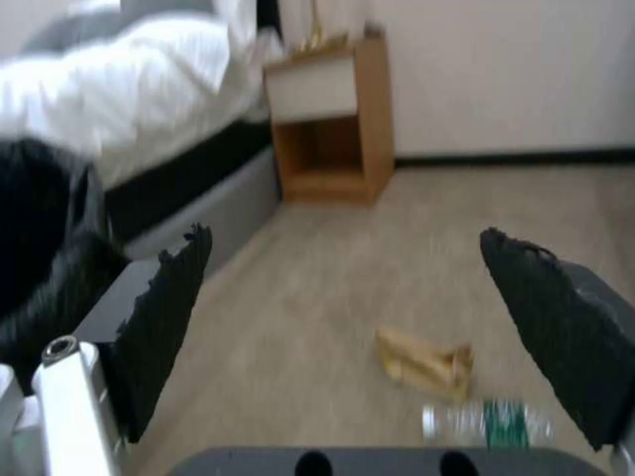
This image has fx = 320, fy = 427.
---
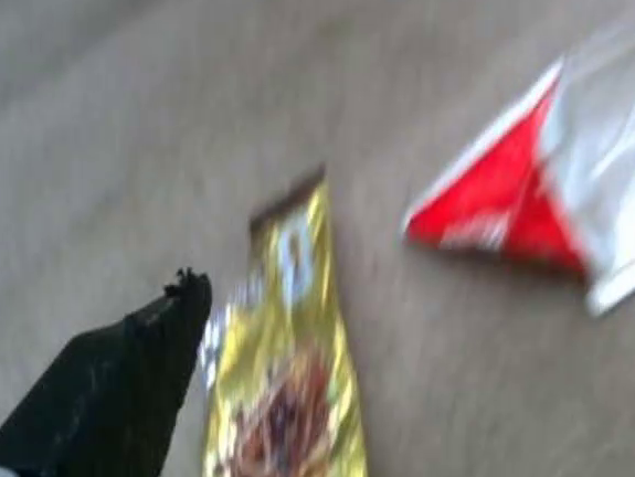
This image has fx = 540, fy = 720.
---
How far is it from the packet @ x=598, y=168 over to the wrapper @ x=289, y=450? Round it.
16cm.
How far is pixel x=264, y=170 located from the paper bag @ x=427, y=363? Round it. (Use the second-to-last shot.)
90cm.
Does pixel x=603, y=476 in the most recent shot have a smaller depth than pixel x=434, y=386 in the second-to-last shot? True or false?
True.
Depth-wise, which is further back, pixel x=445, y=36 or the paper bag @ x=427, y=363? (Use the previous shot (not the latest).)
Pixel x=445, y=36.
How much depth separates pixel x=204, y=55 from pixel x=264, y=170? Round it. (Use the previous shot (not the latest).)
31cm.
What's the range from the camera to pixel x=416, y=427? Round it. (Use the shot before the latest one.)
55cm.
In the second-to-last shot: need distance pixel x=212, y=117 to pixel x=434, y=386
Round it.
90cm.
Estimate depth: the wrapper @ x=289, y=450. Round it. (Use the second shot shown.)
22cm.
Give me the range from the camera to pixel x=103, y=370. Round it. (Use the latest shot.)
9cm.
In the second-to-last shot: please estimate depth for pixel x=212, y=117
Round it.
106cm.
